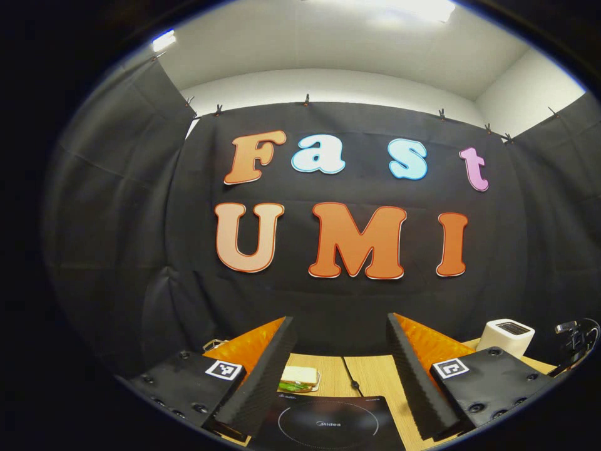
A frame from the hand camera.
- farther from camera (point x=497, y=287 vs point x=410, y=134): point x=410, y=134
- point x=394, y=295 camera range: 65.6 cm
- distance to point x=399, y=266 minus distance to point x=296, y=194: -15.9 cm
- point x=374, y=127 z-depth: 89.9 cm
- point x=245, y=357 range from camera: 7.7 cm
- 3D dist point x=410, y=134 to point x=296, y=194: 71.6 cm
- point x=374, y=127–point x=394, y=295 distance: 93.7 cm
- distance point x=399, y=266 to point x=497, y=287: 57.0 cm
